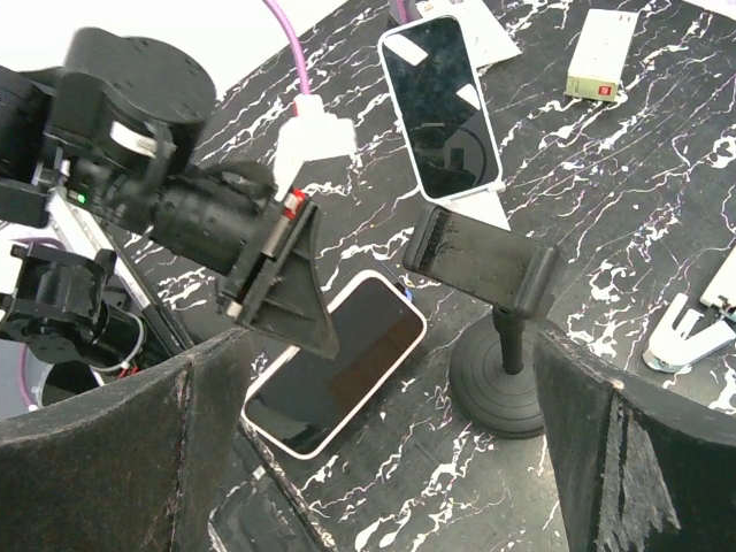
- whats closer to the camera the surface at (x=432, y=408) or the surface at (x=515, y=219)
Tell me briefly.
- It looks like the surface at (x=432, y=408) is nearer.
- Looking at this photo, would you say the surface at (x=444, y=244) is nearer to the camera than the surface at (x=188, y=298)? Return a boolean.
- true
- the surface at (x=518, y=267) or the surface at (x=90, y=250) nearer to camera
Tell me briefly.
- The surface at (x=518, y=267).
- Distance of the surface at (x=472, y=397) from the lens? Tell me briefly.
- That's 0.413 meters.
